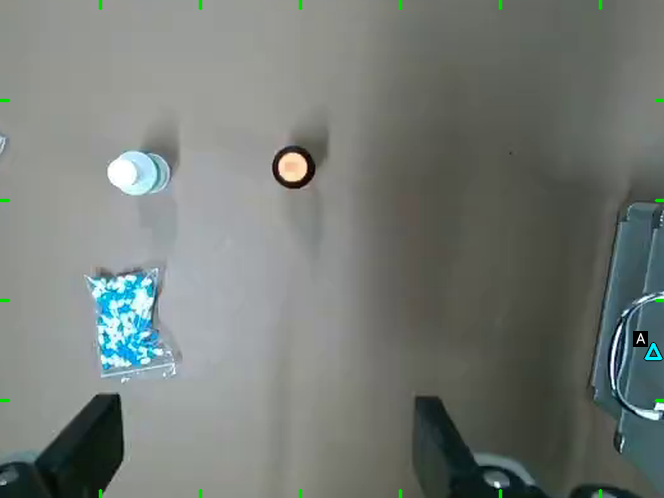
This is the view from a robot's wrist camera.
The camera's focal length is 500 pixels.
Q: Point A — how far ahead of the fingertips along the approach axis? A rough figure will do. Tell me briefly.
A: 292 mm in the pointing direction.
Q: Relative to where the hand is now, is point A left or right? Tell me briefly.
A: My answer: right.
